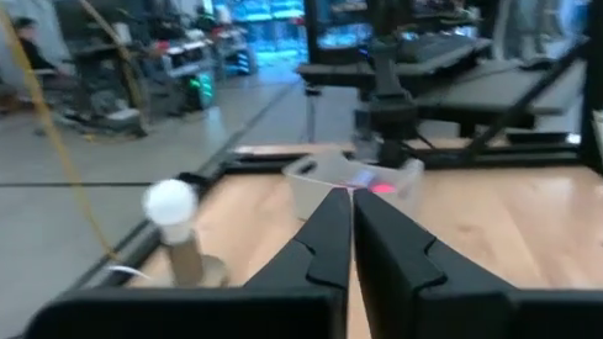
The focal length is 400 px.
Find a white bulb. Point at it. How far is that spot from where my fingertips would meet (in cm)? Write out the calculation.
Where the fingertips would meet: pixel (348, 202), depth ~ 11.0 cm
White bulb: pixel (169, 196), depth ~ 47.3 cm
Forward = object depth - fingertip depth = 47.3 - 11.0 = 36.3 cm
Right of the fingertips ~ -17.8 cm
Down from the fingertips ~ 5.6 cm
Total distance = sqrt(forward**2 + right**2 + down**2) = sqrt(36.3**2 + (-17.8)**2 + 5.6**2) = 40.8 cm
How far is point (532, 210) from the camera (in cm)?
62.6
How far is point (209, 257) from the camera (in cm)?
55.9
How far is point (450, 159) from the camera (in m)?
0.809
